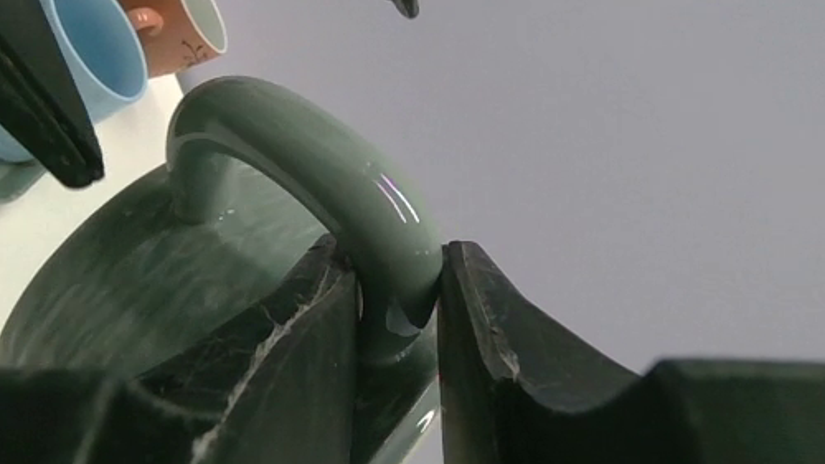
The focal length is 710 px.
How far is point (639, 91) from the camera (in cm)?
69.1
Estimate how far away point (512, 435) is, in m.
0.07
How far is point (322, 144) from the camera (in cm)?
12.4
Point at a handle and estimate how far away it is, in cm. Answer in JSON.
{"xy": [243, 119], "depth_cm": 13.0}
